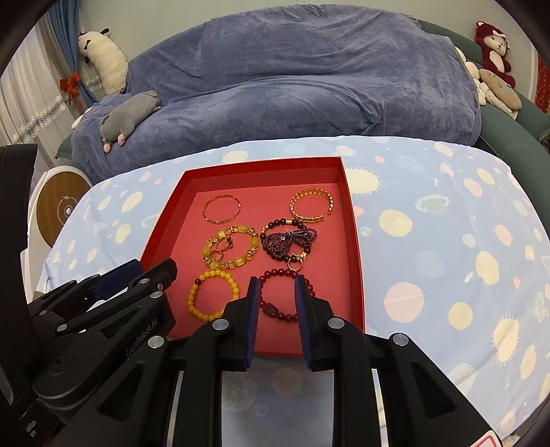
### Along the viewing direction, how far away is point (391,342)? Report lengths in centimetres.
That's 6.5 centimetres.

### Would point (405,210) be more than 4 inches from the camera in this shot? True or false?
true

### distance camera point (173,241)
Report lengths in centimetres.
Close to 28.1 centimetres.

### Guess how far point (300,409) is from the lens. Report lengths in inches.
5.7 inches, roughly.

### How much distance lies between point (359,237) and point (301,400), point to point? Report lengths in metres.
I'd say 0.194 metres.

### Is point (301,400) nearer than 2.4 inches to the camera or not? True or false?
false

